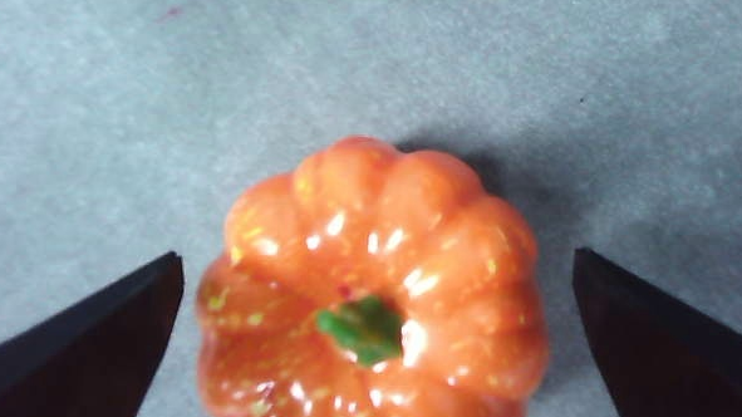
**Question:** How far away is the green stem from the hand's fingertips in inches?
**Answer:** Distance is 0.7 in.

